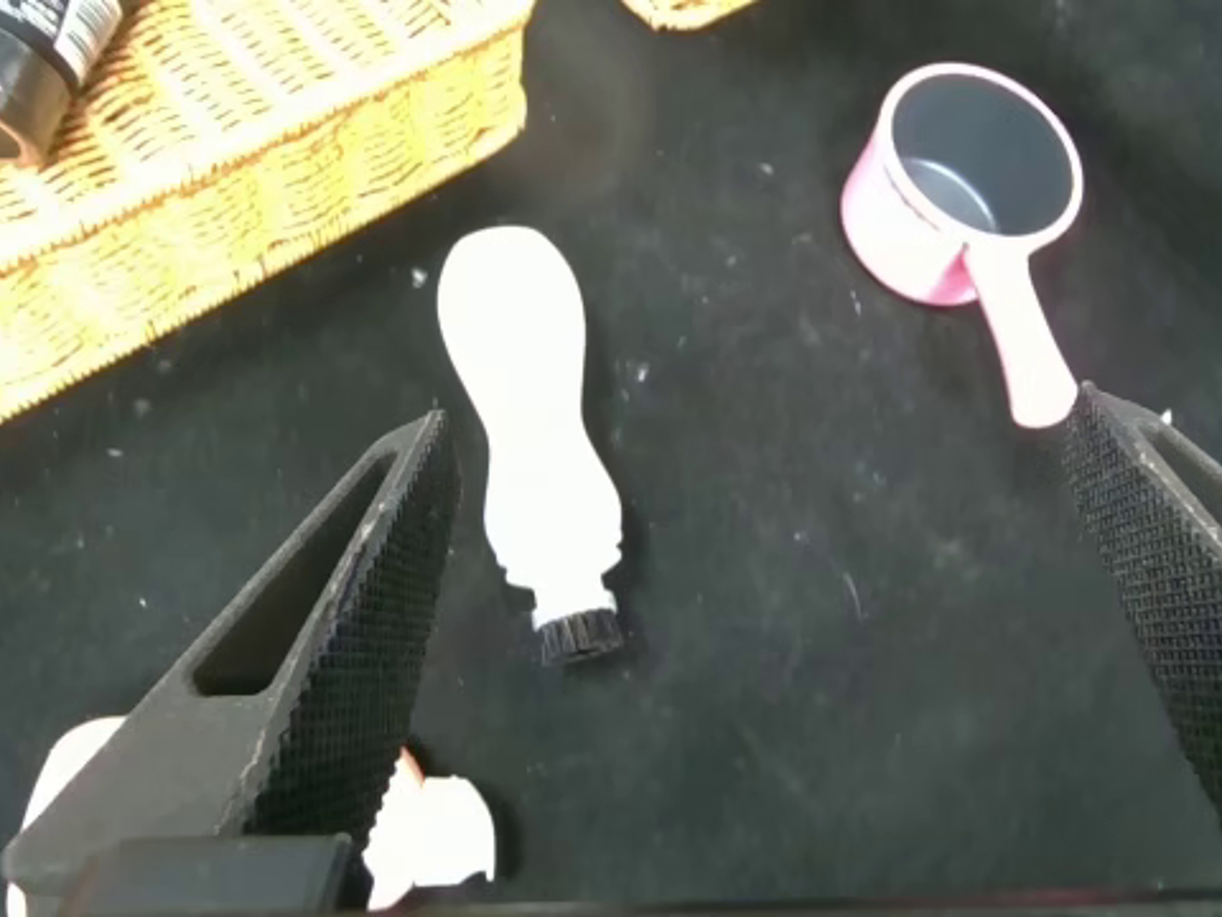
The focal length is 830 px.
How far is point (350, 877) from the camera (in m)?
0.060
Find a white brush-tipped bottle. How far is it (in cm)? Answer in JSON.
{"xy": [510, 291], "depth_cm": 27.9}
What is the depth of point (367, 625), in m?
0.087
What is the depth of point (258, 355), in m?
0.286
